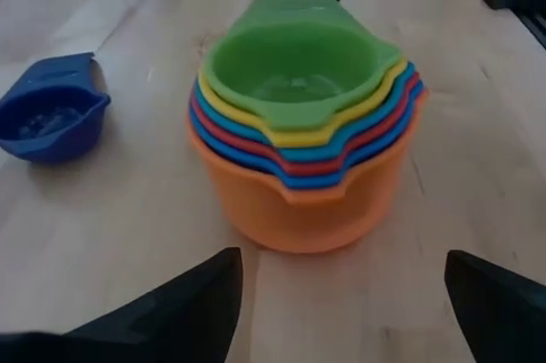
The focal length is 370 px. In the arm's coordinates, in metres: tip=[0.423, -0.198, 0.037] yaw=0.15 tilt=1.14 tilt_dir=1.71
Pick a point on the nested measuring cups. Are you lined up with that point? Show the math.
Nested measuring cups: pixel (299, 134)
Where the gripper would land, going straight down: (345, 324)
Gap right in the image: about -0.016 m
Gap up in the image: about 0.021 m
Image right, in the arm's axes = (cos(yaw), sin(yaw)) = (cos(0.15), sin(0.15)) = (0.989, 0.149)
Image up, in the arm's axes = (-sin(yaw), cos(yaw)) = (-0.149, 0.989)
Move = gap right * image right + gap up * image up = -0.016 * (0.989, 0.149) + 0.021 * (-0.149, 0.989) = (-0.019, 0.018) m
Target = tip + move = (0.423, -0.198) + (-0.019, 0.018) = (0.404, -0.180) m
Length of the move = sqrt((-0.019)^2 + 0.018^2) = 0.026 m
Lined up (within 0.02 m)? 0.026 >= 0.02, so no
